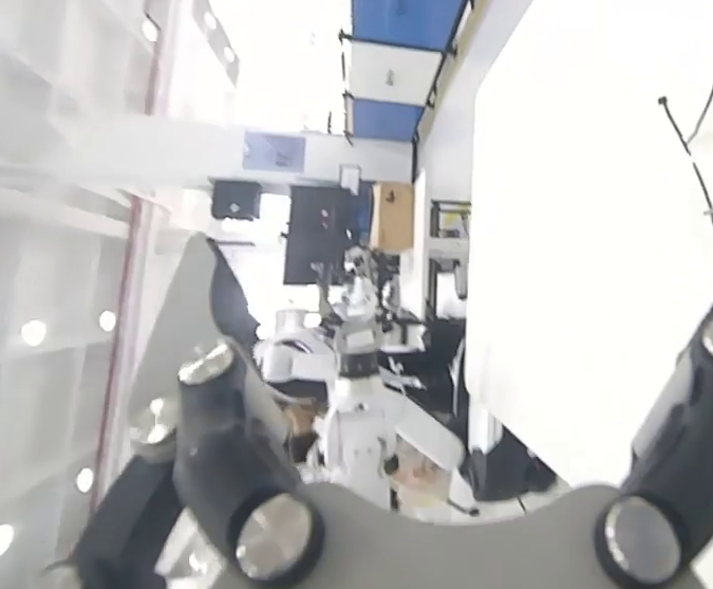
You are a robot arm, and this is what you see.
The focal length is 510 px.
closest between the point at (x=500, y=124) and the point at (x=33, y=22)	The point at (x=500, y=124).
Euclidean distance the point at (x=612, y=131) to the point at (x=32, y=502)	19 ft.
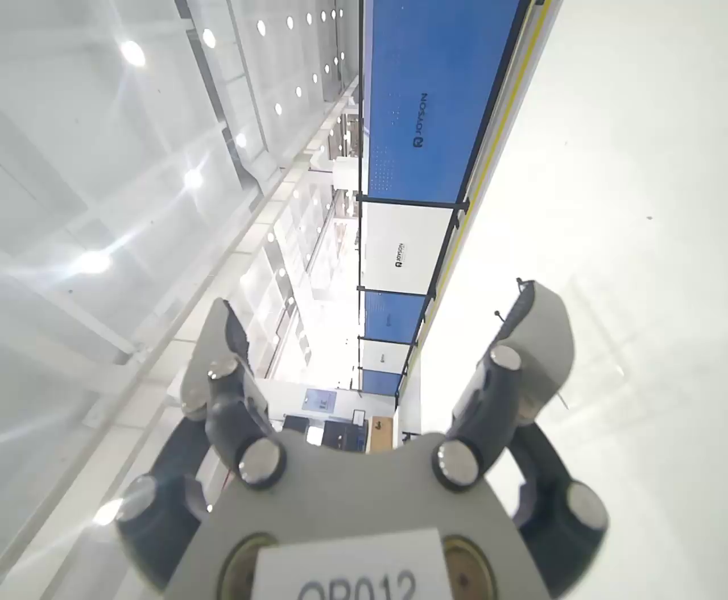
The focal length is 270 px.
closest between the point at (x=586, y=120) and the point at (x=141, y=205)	The point at (x=586, y=120).
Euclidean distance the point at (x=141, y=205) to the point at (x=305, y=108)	11 ft.
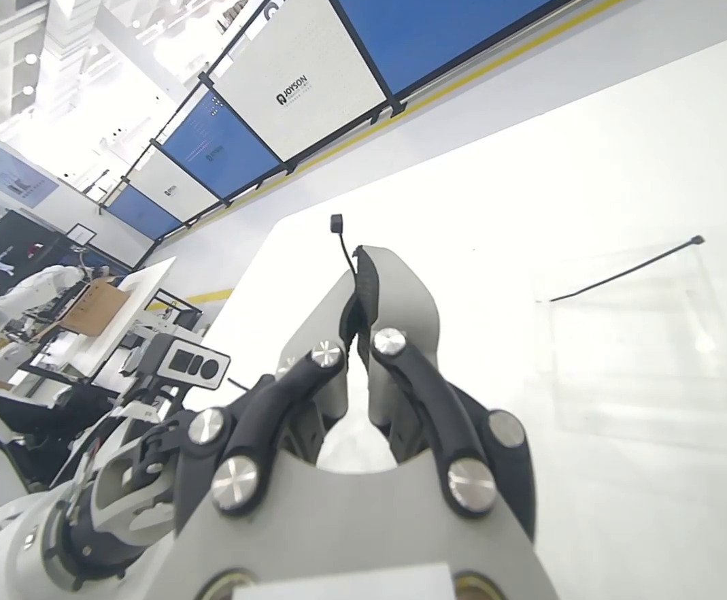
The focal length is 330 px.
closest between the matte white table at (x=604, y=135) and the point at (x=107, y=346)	The matte white table at (x=604, y=135).
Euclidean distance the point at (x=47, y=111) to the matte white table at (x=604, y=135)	21 ft.
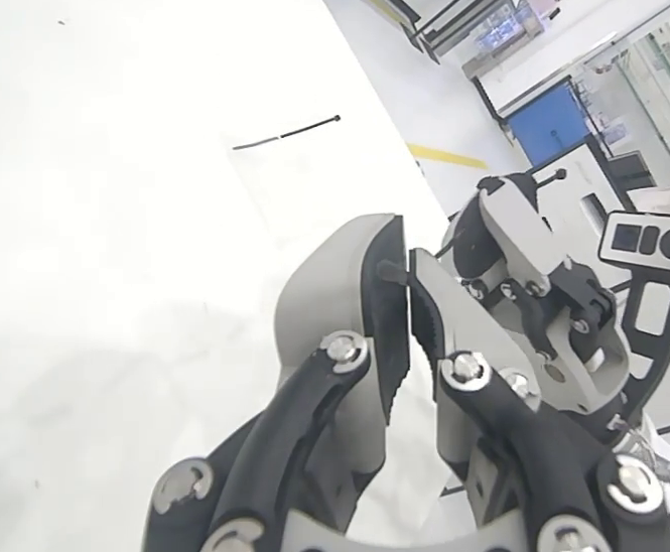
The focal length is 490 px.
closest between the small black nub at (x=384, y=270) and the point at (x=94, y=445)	The small black nub at (x=384, y=270).
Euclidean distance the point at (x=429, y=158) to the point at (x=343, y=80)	7 ft.
